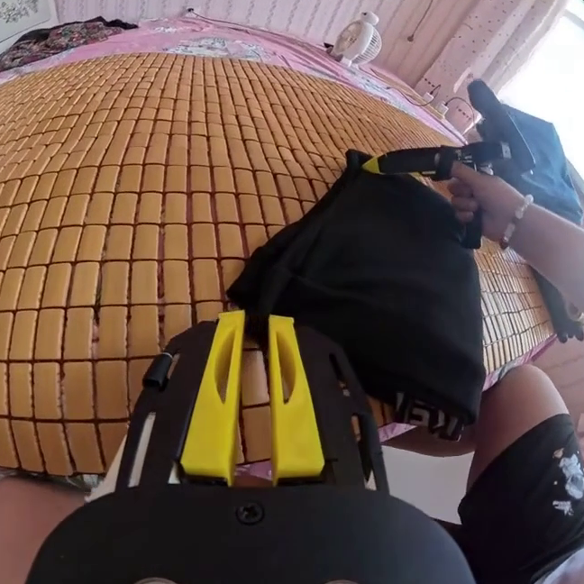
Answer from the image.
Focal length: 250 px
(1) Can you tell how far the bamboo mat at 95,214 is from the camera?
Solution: 17.3 cm
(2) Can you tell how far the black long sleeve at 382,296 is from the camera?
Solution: 20.8 cm
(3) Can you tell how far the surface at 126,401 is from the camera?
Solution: 12.6 cm
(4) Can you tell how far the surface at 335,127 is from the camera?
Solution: 42.5 cm
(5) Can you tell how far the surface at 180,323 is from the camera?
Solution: 16.3 cm
